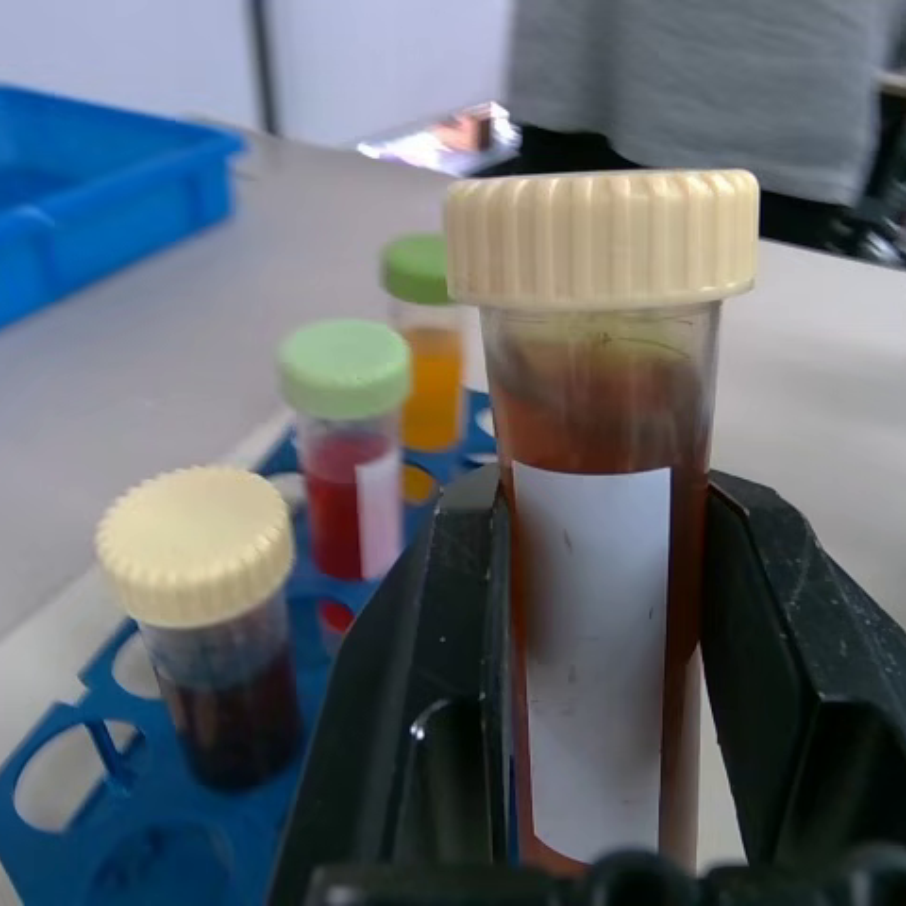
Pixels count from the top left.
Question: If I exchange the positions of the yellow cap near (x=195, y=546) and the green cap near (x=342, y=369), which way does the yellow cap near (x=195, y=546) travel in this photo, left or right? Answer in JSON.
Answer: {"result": "right"}

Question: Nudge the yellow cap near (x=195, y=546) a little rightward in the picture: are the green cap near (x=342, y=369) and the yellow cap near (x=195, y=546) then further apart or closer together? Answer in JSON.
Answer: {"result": "closer together"}

